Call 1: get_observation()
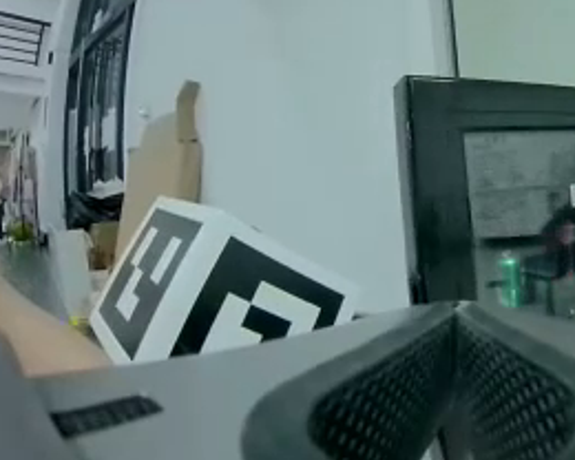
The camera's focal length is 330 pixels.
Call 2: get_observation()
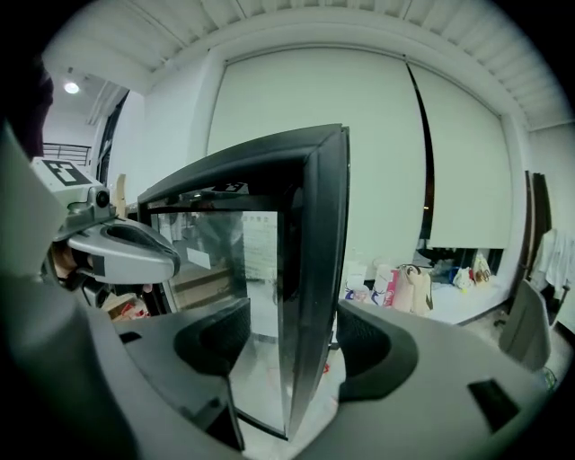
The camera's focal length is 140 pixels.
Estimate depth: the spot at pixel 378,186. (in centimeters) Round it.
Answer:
84 cm
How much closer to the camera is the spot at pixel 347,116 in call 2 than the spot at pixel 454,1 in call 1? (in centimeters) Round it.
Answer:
20 cm
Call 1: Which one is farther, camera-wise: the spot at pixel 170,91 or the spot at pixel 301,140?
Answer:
the spot at pixel 170,91
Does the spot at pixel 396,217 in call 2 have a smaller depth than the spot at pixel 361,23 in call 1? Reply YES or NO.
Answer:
YES
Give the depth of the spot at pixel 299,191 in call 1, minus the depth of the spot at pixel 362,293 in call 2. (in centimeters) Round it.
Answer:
68 cm
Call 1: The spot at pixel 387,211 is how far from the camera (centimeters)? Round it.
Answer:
118 cm
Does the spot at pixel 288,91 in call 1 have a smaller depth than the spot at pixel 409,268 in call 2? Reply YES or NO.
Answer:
NO
